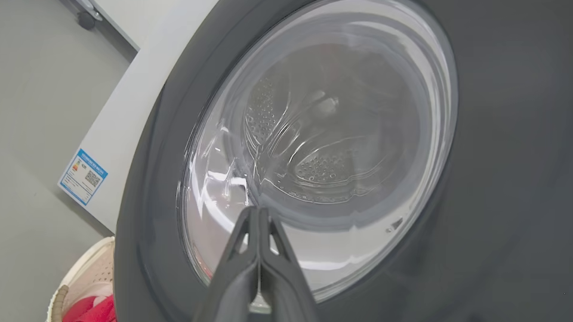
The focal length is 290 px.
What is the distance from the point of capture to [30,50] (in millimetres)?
711

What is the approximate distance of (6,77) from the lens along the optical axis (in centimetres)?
60.5

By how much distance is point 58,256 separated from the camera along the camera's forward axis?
1.507 feet

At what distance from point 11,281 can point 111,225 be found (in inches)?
6.54

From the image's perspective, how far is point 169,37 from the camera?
389mm

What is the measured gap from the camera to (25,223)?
453 mm

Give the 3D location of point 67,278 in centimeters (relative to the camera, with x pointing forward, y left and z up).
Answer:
(33.3, 26.7, -14.4)

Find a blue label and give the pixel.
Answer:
(83,176)

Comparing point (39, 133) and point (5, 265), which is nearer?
point (5, 265)

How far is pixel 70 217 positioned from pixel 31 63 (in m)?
0.461

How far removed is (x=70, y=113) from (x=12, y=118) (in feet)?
0.432

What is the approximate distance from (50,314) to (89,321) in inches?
3.55

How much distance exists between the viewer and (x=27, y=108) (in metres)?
0.595

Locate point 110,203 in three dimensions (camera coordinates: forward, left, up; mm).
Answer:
(502, 315, -77)

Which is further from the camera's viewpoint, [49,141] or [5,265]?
[49,141]

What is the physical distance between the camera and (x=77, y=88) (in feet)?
2.466

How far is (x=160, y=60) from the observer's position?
0.399m

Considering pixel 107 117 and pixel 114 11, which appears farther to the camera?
pixel 114 11
